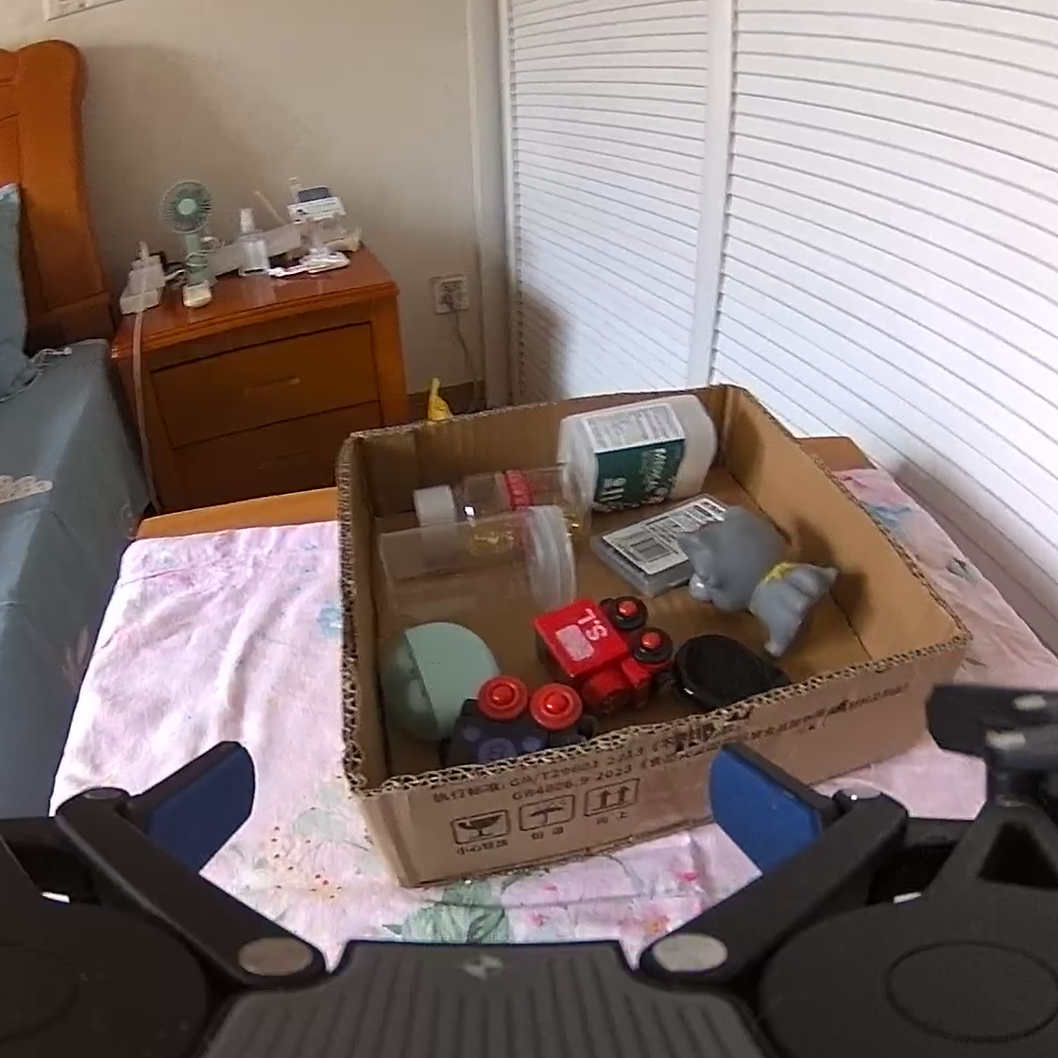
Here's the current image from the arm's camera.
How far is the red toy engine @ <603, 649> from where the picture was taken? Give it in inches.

Estimated at 12in.

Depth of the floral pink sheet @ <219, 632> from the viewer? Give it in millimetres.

Close to 379mm.

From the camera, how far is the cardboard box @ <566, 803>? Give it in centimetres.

Maybe 24cm.

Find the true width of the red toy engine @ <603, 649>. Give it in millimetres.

51mm wide.

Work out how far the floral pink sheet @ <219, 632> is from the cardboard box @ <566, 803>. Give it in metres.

Approximately 0.23m.

